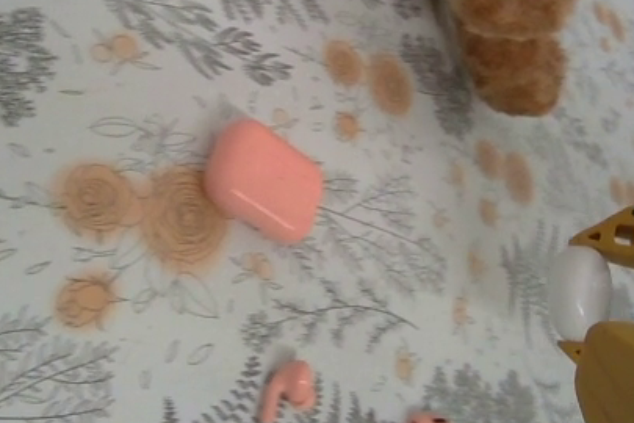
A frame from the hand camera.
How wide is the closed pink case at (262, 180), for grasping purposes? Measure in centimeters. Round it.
4 cm
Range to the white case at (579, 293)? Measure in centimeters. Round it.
30 cm
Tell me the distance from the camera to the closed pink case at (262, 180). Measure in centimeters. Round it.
27 cm
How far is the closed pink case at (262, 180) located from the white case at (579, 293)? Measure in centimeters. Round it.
17 cm
